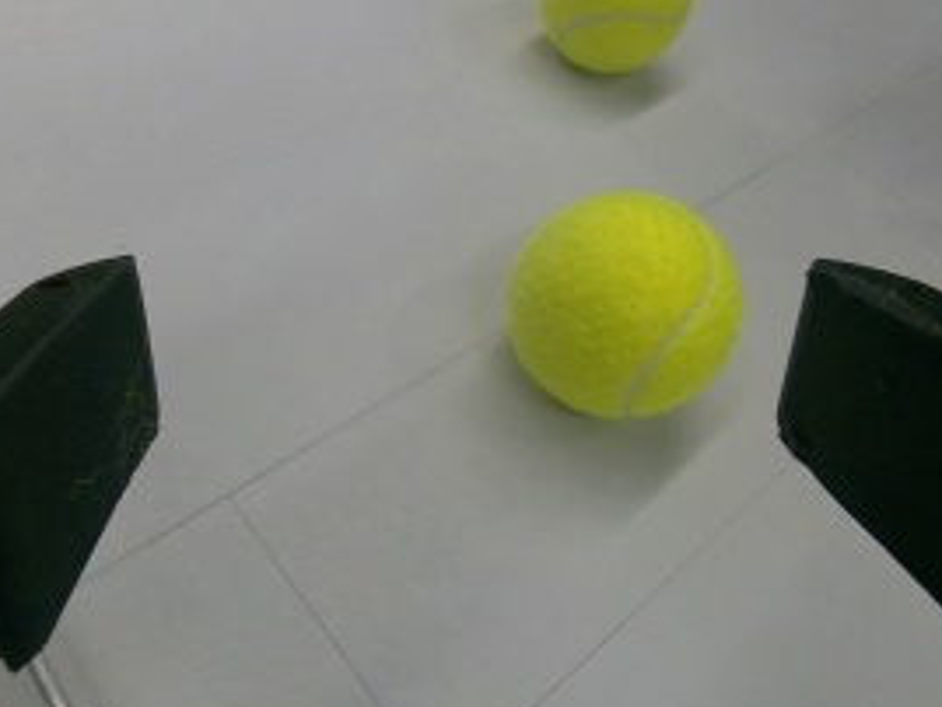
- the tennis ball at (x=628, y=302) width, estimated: 6.1 centimetres
